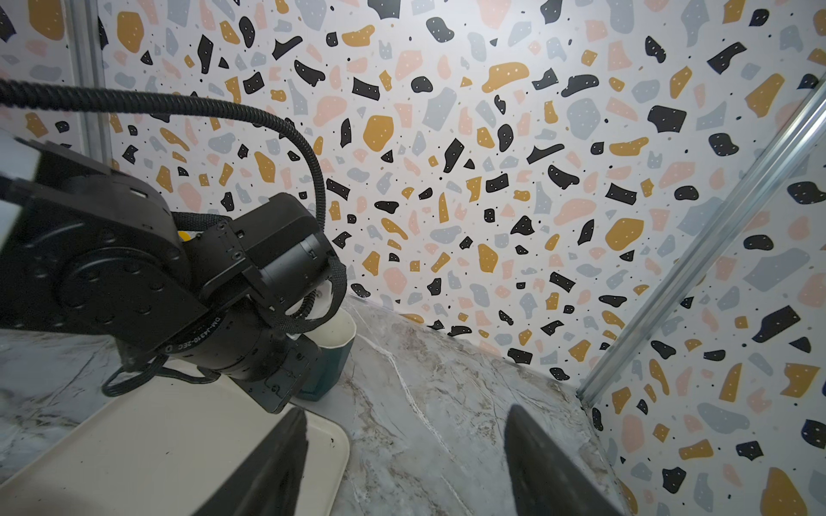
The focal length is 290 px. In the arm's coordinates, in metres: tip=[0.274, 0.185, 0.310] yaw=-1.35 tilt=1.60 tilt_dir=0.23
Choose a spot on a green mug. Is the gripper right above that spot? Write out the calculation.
Green mug: at (325, 373)
Spot straight below the gripper: below the image
Error right in the image: about -0.037 m
Error up in the image: about 0.223 m
Image right, in the arm's axes = (cos(yaw), sin(yaw)) = (cos(-1.35), sin(-1.35)) = (0.219, -0.976)
Image up, in the arm's axes = (-sin(yaw), cos(yaw)) = (0.976, 0.219)
Move = error right * image right + error up * image up = -0.037 * (0.219, -0.976) + 0.223 * (0.976, 0.219) = (0.210, 0.085) m
New position = tip + move = (0.274, 0.185) + (0.210, 0.085) = (0.484, 0.270) m
Length of the move = sqrt(0.210^2 + 0.085^2) = 0.227 m
Lined up (within 0.02 m)? 0.227 >= 0.02, so no
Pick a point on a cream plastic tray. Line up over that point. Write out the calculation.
Cream plastic tray: at (150, 456)
Spot straight below the gripper: below the image
Error right in the image: about -0.189 m
Error up in the image: about 0.132 m
Image right, in the arm's axes = (cos(yaw), sin(yaw)) = (cos(-1.35), sin(-1.35)) = (0.219, -0.976)
Image up, in the arm's axes = (-sin(yaw), cos(yaw)) = (0.976, 0.219)
Move = error right * image right + error up * image up = -0.189 * (0.219, -0.976) + 0.132 * (0.976, 0.219) = (0.087, 0.213) m
New position = tip + move = (0.274, 0.185) + (0.087, 0.213) = (0.361, 0.398) m
Length of the move = sqrt(0.087^2 + 0.213^2) = 0.230 m
Lined up before the move (within 0.02 m)? 0.230 >= 0.02, so no
